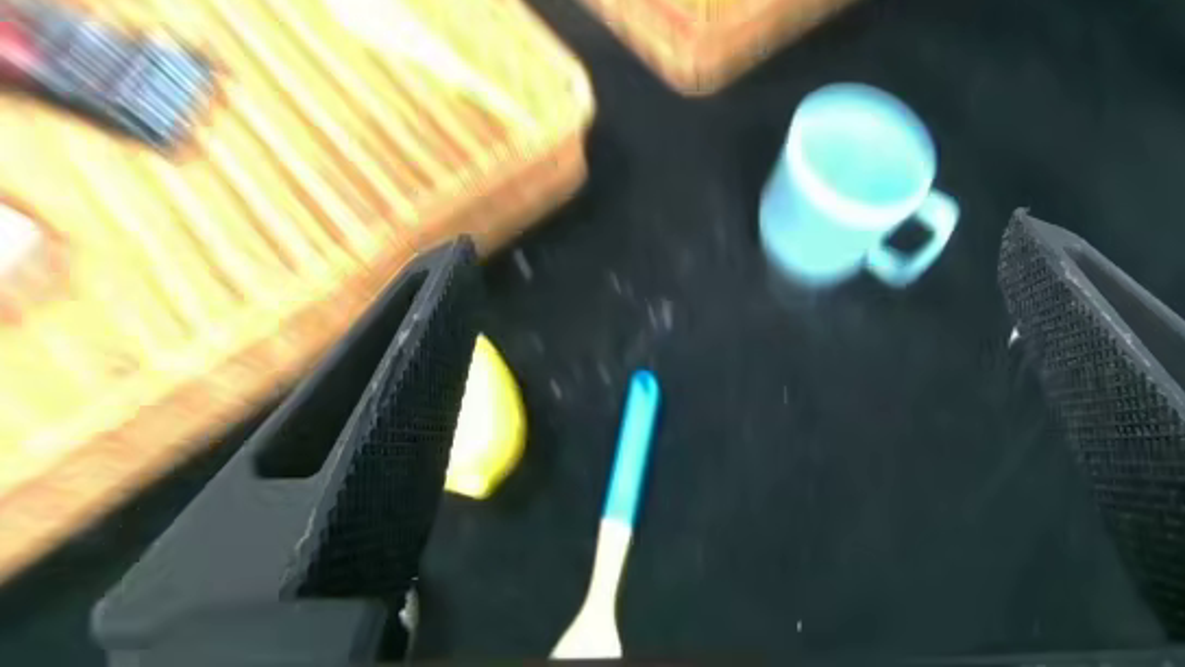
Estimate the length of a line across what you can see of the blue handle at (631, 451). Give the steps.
Real size: about 7.5 cm
Opposite edges: (618, 519), (648, 374)
Apparent size = sqrt((648 - 618)^2 + (519 - 374)^2) = 148 px
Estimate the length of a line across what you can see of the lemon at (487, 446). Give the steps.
Real size: about 6.2 cm
Opposite edges: (476, 498), (505, 366)
Apparent size = sqrt((505 - 476)^2 + (498 - 366)^2) = 135 px
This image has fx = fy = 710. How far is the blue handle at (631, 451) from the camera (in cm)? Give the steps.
Distance = focal length * real size / apparent size = 710 * 7.5 / 148 = 36.0 cm
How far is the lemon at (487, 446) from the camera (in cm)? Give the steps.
Distance = focal length * real size / apparent size = 710 * 6.2 / 135 = 32.6 cm
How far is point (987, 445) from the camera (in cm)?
41.4
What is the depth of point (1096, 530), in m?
0.402
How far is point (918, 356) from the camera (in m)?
0.434
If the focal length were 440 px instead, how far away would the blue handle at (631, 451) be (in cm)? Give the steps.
Distance = focal length * real size / apparent size = 440 * 7.5 / 148 = 22.3 cm
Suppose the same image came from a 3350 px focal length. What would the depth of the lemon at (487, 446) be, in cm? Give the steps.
Distance = focal length * real size / apparent size = 3350 * 6.2 / 135 = 153.9 cm
